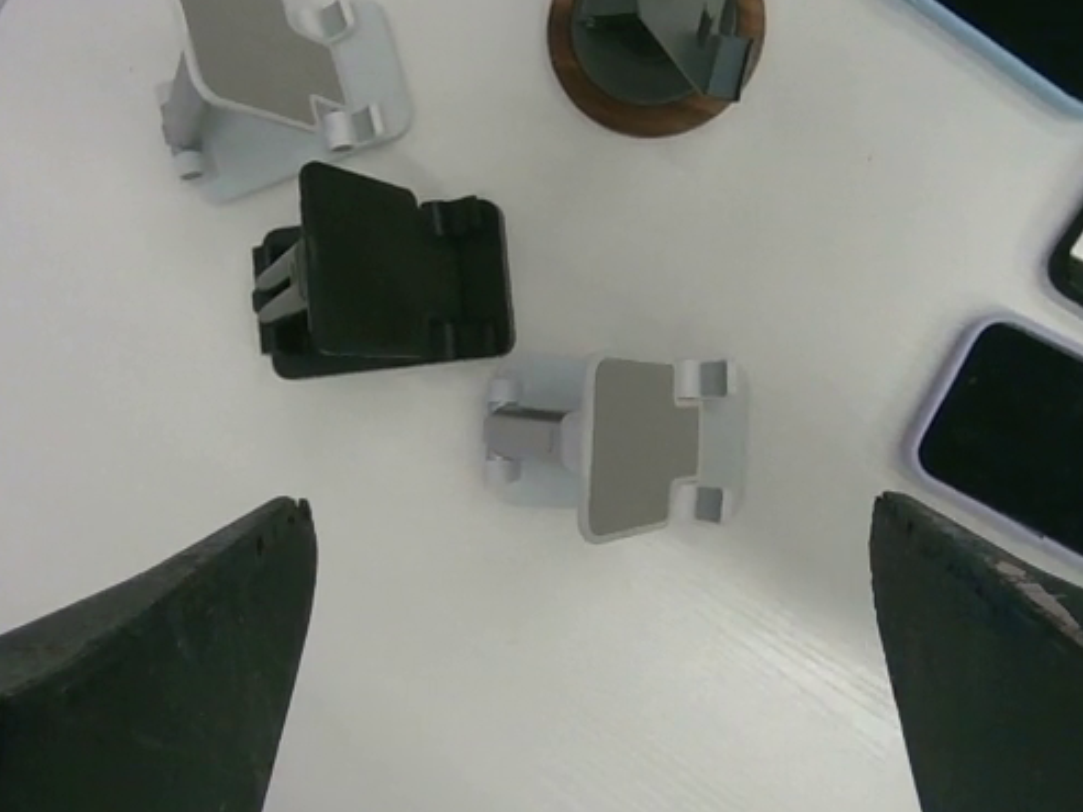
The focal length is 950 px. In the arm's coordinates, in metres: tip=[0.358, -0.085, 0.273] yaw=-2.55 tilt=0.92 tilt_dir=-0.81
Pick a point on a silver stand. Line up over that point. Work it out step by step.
Silver stand: at (620, 444)
Spot straight below the gripper: (733, 450)
Gap right in the picture: about -0.031 m
Gap up in the picture: about 0.005 m
Picture right, in the arm's axes = (cos(yaw), sin(yaw)) = (cos(-2.55), sin(-2.55)) = (-0.830, -0.558)
Picture up, in the arm's axes = (-sin(yaw), cos(yaw)) = (0.558, -0.830)
Move = gap right * picture right + gap up * picture up = -0.031 * (-0.830, -0.558) + 0.005 * (0.558, -0.830) = (0.029, 0.013) m
Goal = tip + move = (0.358, -0.085) + (0.029, 0.013) = (0.387, -0.072) m
Length of the move = sqrt(0.029^2 + 0.013^2) = 0.032 m
Lined up before moving (within 0.02 m)? 0.032 >= 0.02, so no
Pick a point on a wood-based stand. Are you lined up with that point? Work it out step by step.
Wood-based stand: at (660, 12)
Spot straight below the gripper: (733, 450)
Gap right in the picture: about -0.012 m
Gap up in the picture: about 0.147 m
Picture right, in the arm's axes = (cos(yaw), sin(yaw)) = (cos(-2.55), sin(-2.55)) = (-0.830, -0.558)
Picture up, in the arm's axes = (-sin(yaw), cos(yaw)) = (0.558, -0.830)
Move = gap right * picture right + gap up * picture up = -0.012 * (-0.830, -0.558) + 0.147 * (0.558, -0.830) = (0.092, -0.115) m
Goal = tip + move = (0.358, -0.085) + (0.092, -0.115) = (0.450, -0.200) m
Length of the move = sqrt(0.092^2 + (-0.115)^2) = 0.147 m
Lined up (within 0.02 m)? 0.147 >= 0.02, so no
